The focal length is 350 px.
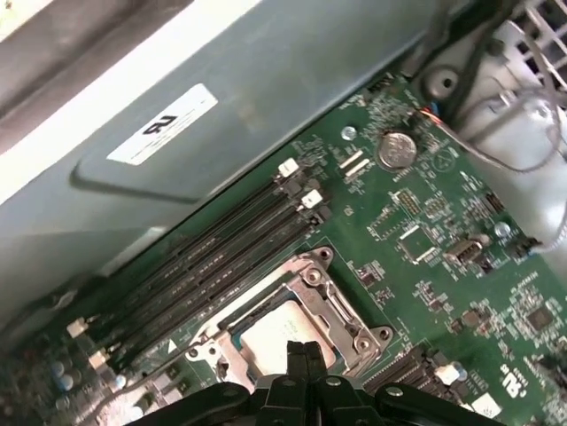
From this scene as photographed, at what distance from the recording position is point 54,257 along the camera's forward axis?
13.6cm

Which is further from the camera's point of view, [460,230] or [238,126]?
[460,230]

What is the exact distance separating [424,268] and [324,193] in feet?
0.229

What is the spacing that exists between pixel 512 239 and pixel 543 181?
0.046 m

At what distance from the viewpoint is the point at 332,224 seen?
0.650ft

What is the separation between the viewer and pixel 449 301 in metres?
0.195

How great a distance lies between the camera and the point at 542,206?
0.207 m

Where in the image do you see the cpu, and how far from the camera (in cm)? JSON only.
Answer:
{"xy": [270, 333], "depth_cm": 19.1}

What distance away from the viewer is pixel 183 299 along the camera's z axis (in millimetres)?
199

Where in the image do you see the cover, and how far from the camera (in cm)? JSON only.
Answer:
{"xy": [341, 311], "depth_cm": 19.1}

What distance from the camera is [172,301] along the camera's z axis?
0.200 m

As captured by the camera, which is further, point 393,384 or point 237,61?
point 393,384

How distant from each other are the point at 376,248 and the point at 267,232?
6.2cm

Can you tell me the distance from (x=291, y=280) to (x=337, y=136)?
0.280 feet

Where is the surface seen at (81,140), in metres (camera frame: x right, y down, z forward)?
(-0.032, -0.012, 0.054)

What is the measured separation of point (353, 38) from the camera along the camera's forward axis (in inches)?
5.07

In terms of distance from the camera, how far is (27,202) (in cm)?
8.1

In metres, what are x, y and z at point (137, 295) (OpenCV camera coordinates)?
(-0.085, 0.045, 0.202)

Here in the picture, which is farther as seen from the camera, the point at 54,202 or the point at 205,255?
the point at 205,255
